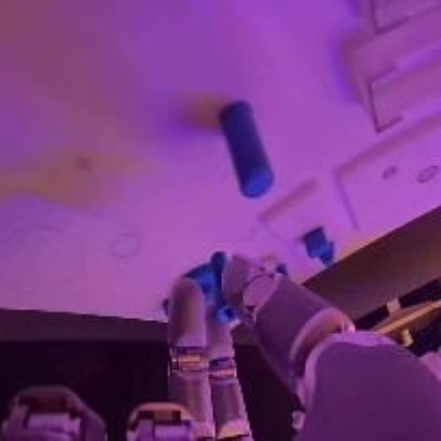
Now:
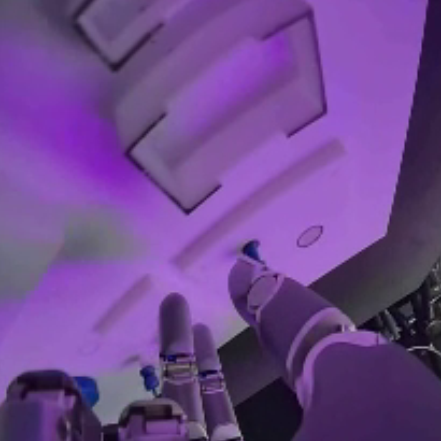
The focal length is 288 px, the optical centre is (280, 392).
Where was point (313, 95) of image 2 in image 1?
out of view
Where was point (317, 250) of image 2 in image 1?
[428, 187]
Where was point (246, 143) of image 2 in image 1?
[421, 95]
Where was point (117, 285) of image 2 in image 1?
[294, 179]
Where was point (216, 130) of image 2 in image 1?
[411, 83]
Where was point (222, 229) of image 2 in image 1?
[376, 153]
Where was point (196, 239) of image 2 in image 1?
[357, 157]
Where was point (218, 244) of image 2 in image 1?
[372, 164]
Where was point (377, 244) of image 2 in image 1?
out of view
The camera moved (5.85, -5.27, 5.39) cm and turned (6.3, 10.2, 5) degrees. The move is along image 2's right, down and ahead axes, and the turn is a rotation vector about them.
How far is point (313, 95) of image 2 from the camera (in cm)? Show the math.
Match in image 1: out of view, so can't triangulate
Depth by eye ≈ 8.1 cm
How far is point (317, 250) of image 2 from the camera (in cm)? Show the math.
Match in image 1: (428, 187)
Lens distortion: too large to triangulate
Depth by eye ≈ 22.8 cm
